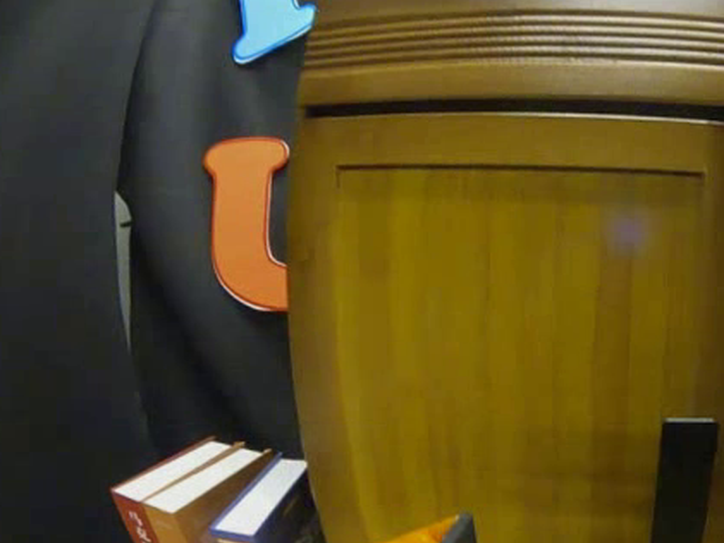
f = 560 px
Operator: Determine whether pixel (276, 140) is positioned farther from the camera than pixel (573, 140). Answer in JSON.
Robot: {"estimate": true}
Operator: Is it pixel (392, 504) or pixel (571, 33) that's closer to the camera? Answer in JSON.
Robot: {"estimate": "pixel (571, 33)"}
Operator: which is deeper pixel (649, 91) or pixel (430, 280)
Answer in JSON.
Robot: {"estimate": "pixel (430, 280)"}
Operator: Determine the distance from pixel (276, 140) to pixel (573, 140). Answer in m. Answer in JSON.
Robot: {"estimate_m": 0.629}
